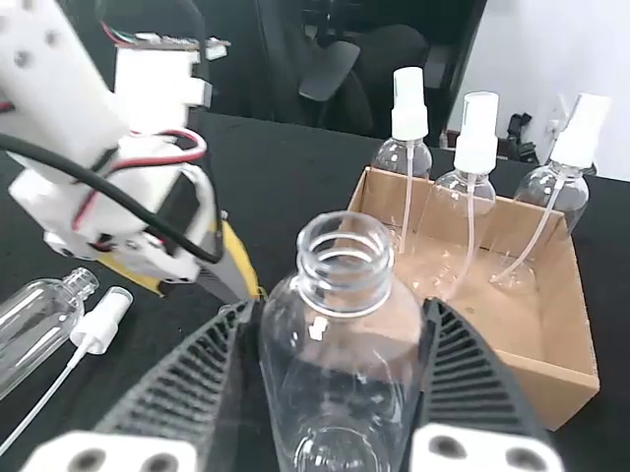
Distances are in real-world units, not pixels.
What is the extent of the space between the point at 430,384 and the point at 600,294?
31.1cm

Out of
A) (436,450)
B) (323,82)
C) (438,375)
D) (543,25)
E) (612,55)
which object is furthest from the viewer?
(543,25)

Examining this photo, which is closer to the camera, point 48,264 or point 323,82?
point 48,264

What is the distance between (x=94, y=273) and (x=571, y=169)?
326 millimetres

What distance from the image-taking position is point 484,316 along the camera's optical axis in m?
0.313

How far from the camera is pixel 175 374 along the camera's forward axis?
0.094 meters

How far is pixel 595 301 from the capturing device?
33.1cm

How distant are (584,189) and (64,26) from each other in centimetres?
29.6

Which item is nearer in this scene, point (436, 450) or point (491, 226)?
point (436, 450)

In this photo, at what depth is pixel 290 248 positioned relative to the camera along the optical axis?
13.43 inches

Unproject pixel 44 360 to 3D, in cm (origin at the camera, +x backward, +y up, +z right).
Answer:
(-27.1, -7.8, -16.0)

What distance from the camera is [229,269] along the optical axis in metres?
0.214

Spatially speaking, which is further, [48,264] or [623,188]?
[623,188]

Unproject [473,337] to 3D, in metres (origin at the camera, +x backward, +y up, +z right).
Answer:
(-0.105, -0.025, 0.038)

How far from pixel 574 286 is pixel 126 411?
0.286m

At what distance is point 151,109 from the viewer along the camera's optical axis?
20.3cm

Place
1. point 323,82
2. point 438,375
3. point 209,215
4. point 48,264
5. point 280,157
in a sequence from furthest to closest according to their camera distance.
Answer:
point 323,82 > point 280,157 > point 48,264 > point 209,215 > point 438,375

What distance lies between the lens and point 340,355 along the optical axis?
10.5 centimetres

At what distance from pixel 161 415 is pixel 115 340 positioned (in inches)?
8.75

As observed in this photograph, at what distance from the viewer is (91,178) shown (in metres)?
0.147

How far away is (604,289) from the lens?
0.339 meters

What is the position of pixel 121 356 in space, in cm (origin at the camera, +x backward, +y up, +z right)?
(-27.6, -7.7, -11.6)

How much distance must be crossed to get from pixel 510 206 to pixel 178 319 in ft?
0.811
